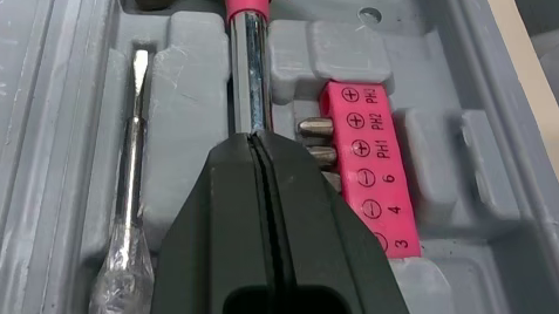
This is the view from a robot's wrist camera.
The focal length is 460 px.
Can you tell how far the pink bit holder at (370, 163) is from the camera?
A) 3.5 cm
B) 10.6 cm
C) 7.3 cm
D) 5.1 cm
B

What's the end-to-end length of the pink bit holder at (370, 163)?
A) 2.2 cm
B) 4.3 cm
B

